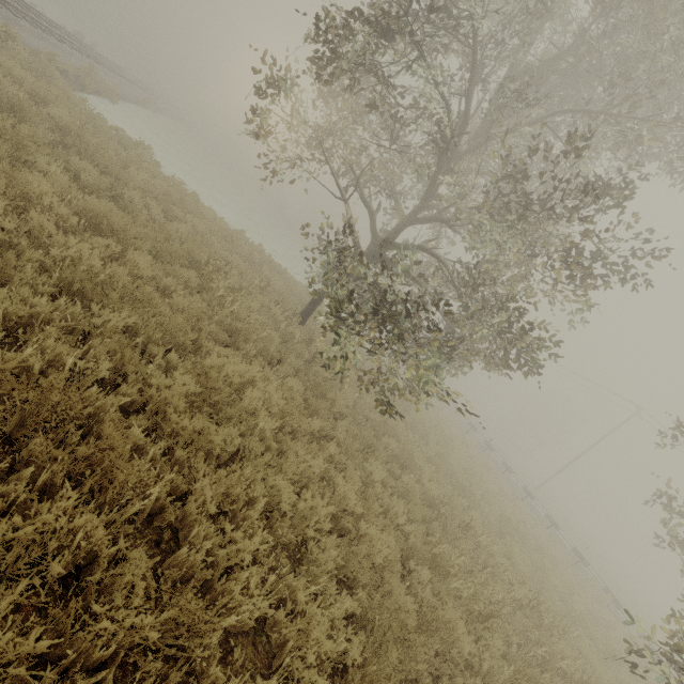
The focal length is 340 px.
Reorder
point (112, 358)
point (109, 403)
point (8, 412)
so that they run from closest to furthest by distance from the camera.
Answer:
point (8, 412)
point (109, 403)
point (112, 358)

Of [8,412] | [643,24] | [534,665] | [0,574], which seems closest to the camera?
[0,574]

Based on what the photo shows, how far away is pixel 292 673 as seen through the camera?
122 inches

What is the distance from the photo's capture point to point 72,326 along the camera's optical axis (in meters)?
3.82

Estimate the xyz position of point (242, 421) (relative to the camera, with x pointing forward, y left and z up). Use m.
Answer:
(5.57, 1.63, -1.30)

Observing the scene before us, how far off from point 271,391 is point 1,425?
3510mm

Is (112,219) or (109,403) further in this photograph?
(112,219)

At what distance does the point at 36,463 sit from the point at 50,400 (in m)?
0.51

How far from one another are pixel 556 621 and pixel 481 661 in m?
4.48

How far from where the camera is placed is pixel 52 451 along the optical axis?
8.68 feet

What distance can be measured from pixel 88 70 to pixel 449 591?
24.8 metres

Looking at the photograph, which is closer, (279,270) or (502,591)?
(502,591)

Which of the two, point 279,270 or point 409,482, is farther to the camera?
point 279,270

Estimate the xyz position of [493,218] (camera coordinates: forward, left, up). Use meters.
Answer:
(9.08, -4.01, 3.28)

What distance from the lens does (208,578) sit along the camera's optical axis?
301 cm

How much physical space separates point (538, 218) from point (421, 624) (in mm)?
7337

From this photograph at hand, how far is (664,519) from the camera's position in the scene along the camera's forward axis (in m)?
9.94

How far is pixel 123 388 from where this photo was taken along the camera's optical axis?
3844mm

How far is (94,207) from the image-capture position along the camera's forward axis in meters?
6.01

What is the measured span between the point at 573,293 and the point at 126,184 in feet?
37.6

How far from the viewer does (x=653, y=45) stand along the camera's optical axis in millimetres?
6922

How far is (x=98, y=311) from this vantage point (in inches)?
173

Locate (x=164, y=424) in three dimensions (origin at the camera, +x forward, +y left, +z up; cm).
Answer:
(390, 203, -94)
